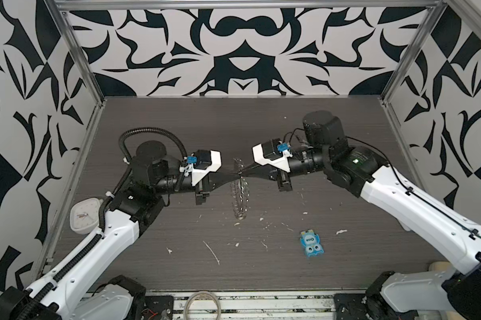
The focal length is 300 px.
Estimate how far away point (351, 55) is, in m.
1.130
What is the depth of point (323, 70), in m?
1.193
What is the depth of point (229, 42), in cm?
108.0
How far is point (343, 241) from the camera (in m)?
0.873
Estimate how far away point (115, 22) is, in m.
1.016
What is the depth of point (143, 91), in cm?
125.3
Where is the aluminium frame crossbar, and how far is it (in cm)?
(60, 1), 92.8 cm
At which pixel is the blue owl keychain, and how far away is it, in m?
(311, 241), 0.850 m
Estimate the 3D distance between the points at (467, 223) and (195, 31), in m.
0.904
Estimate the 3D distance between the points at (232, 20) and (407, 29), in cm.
60.4
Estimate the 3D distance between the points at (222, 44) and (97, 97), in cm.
56.4
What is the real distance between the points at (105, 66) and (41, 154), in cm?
40.2
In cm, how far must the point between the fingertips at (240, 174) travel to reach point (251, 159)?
10.5
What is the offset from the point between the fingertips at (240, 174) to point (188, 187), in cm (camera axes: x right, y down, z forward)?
-10.9, 2.2, -2.8
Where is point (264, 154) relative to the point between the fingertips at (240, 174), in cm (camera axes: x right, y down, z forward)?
4.0, -5.2, -10.6
